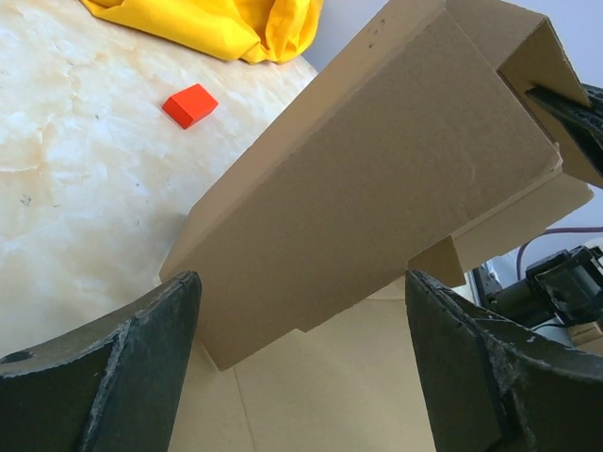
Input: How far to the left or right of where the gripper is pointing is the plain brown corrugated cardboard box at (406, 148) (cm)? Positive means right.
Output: +3.8
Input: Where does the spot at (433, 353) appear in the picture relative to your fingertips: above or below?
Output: below
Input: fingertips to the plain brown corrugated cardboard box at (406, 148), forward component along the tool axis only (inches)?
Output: 1.3
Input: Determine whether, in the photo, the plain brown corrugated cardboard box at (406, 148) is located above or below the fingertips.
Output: above
